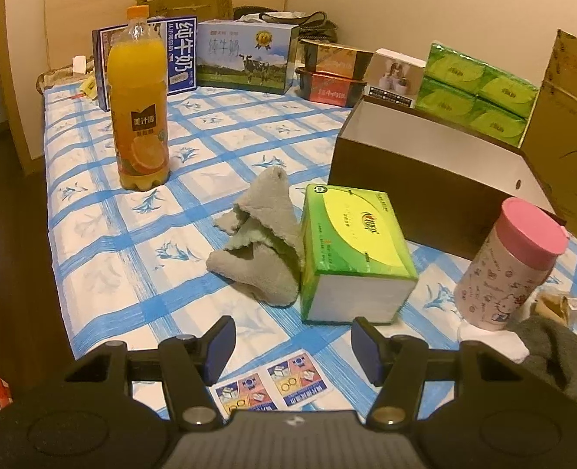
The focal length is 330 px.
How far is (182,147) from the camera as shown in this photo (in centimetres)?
56.9

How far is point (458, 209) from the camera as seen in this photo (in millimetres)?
372

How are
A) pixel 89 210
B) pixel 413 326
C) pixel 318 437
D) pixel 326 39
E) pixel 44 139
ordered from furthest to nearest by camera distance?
pixel 326 39
pixel 44 139
pixel 89 210
pixel 413 326
pixel 318 437

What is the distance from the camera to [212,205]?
44.3 centimetres

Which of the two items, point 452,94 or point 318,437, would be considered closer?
point 318,437

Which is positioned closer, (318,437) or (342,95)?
(318,437)

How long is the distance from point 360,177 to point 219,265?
0.669 ft

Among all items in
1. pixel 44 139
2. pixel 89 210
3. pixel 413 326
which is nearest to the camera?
pixel 413 326

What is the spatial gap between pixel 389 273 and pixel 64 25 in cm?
159.9

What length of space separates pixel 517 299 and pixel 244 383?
296 millimetres

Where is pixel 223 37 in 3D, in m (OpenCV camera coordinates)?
(-0.185, -0.555, 0.776)

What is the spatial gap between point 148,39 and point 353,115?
332 mm

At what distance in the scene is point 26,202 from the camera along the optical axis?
118.9 cm

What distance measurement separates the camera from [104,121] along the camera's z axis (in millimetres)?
652

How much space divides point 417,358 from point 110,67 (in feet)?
1.52

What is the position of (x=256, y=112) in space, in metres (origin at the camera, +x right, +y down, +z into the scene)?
(-0.077, -0.291, 0.730)

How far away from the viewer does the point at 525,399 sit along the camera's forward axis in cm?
5.1

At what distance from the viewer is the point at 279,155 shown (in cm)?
57.1

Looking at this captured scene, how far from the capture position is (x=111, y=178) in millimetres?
471

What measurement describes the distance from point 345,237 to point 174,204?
258 mm

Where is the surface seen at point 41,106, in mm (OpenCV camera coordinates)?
(-1226, -642, 1164)

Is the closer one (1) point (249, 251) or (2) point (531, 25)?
(1) point (249, 251)

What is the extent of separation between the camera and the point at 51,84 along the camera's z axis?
91.4cm
